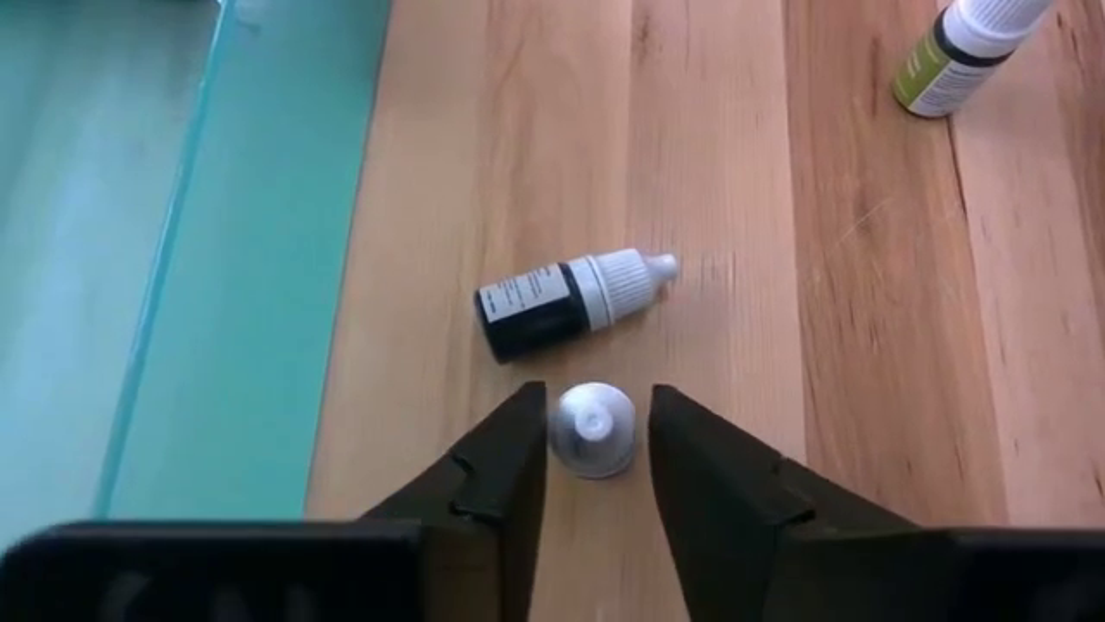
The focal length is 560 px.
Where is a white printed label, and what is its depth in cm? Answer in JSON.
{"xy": [524, 292], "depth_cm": 12.7}
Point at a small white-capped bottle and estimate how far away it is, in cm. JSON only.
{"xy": [593, 420], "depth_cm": 9.8}
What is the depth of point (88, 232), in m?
0.157
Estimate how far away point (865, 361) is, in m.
0.134
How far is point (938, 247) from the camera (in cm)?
14.1
